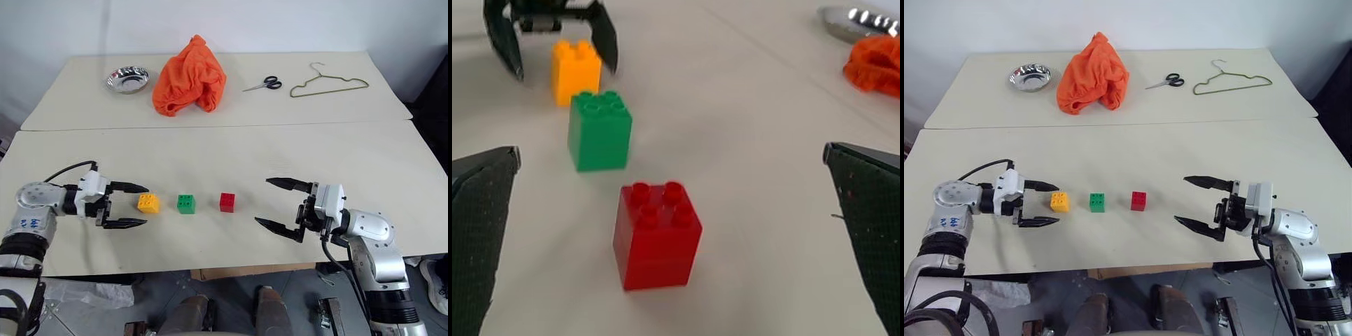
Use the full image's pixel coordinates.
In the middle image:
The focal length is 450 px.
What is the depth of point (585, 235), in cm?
23.3
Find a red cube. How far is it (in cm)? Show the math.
Pixel: (658, 232)
Edges: (656, 185), (659, 288)
Span in the image = sqrt((659 - 656)^2 + (288 - 185)^2) = 103 px
Physical span ≈ 4.8 cm
Distance from the camera = focal length * physical span / span in the image = 450 * 4.8 / 103 = 21.0 cm
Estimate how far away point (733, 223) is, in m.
0.257
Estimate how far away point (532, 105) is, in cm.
33.9
